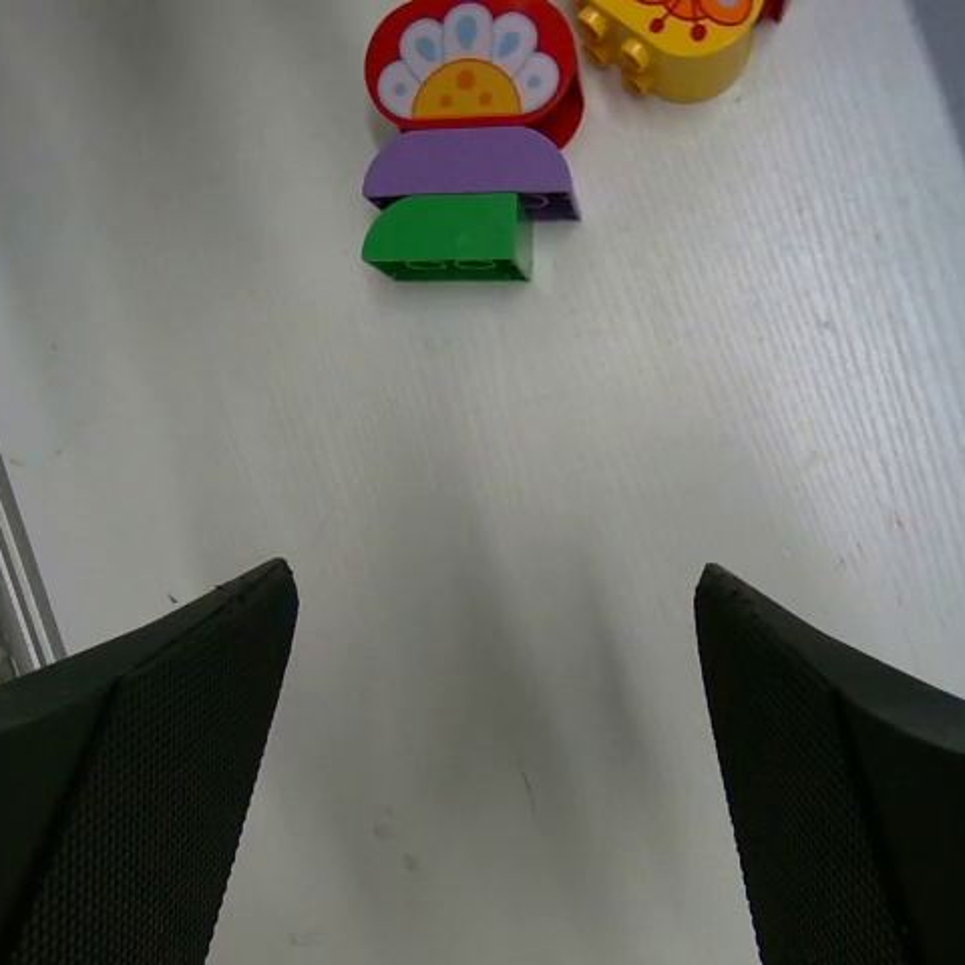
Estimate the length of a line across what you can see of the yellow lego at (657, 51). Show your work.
Physical size ≈ 4.9 cm
Endpoints: (588, 51), (748, 51)
Size in the image = 748 - 588 = 160 px
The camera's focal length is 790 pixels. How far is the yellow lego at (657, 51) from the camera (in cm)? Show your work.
Depth = focal length * physical size / size in the image = 790 * 4.9 / 160 = 24.2 cm
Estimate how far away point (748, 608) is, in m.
0.118
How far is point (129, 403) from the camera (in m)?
0.288
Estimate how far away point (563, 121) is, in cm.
24.4
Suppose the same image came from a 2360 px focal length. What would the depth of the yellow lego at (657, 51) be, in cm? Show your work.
Depth = focal length * physical size / size in the image = 2360 * 4.9 / 160 = 72.3 cm
